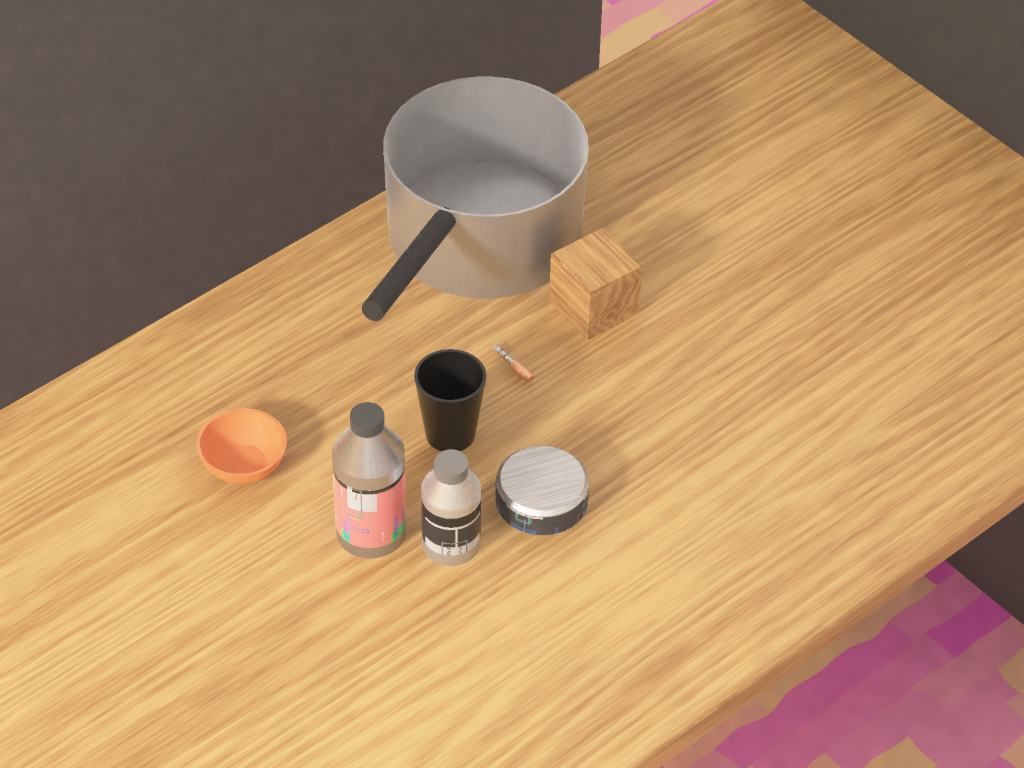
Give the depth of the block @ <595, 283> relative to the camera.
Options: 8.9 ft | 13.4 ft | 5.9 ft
8.9 ft
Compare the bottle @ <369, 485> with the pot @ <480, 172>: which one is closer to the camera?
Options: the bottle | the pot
the bottle
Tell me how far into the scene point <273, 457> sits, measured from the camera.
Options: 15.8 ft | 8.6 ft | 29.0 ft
8.6 ft
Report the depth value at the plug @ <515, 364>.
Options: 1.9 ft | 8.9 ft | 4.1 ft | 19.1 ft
8.9 ft
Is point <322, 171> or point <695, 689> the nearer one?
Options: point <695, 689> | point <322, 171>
point <695, 689>
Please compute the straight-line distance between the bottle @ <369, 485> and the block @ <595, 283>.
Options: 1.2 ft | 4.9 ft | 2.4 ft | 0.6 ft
1.2 ft
